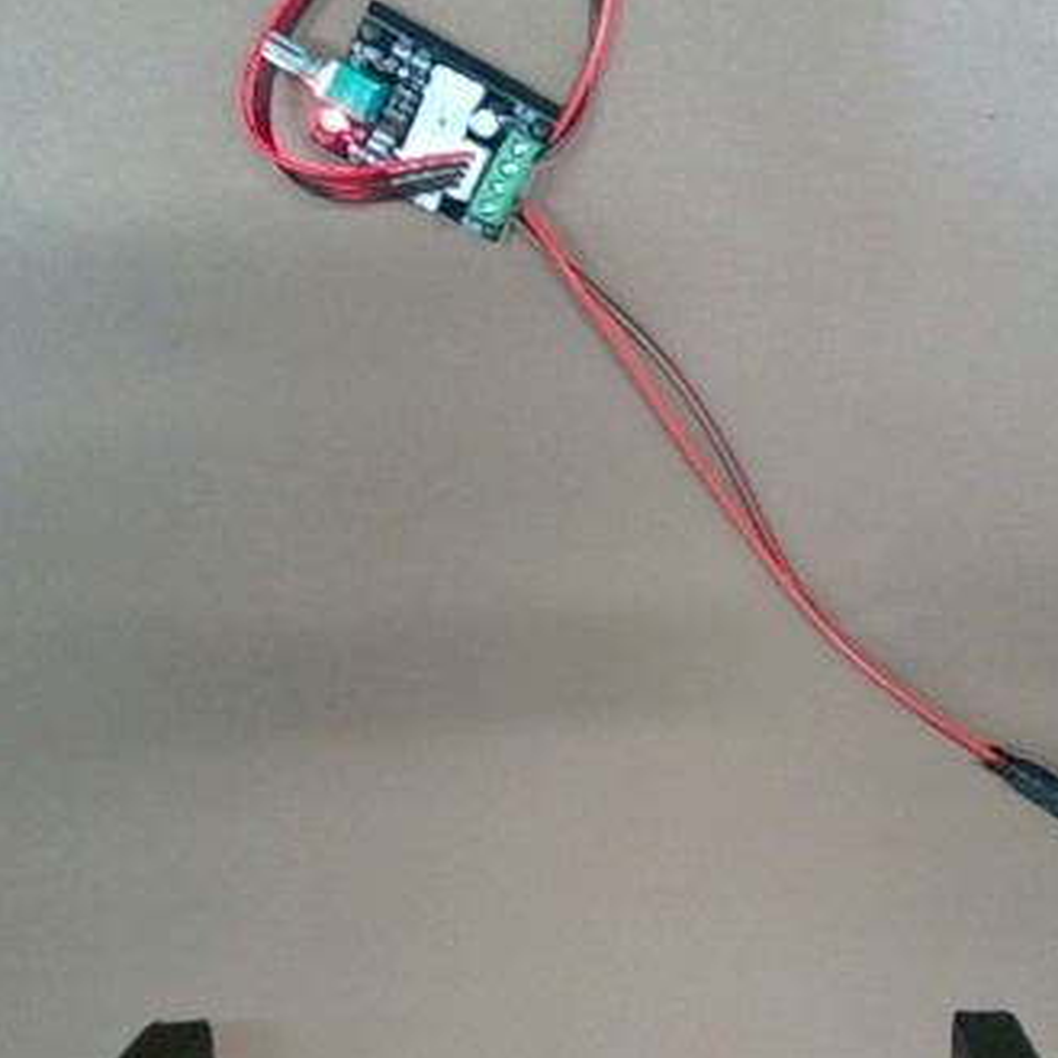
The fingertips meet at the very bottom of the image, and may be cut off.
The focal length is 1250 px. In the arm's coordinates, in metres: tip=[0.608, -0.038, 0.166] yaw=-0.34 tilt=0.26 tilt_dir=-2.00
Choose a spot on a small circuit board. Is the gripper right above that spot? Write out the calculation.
Small circuit board: pixel (406, 94)
Spot straight below the gripper: (644, 584)
Gap right in the image ≈ -0.051 m
Gap up in the image ≈ 0.122 m
Image right, in the arm's axes = (cos(yaw), sin(yaw)) = (cos(-0.34), sin(-0.34)) = (0.943, -0.333)
Image up, in the arm's axes = (-sin(yaw), cos(yaw)) = (0.333, 0.943)
Move = gap right × image right + gap up × image up = -0.051 × (0.943, -0.333) + 0.122 × (0.333, 0.943) = (-0.007, 0.132) m
New position = tip + move = (0.608, -0.038) + (-0.007, 0.132) = (0.601, 0.094) m
Length of the move = √((-0.007)² + 0.132²) = 0.132 m
Lined up (within 0.02 m)? 0.132 ≥ 0.02, so no
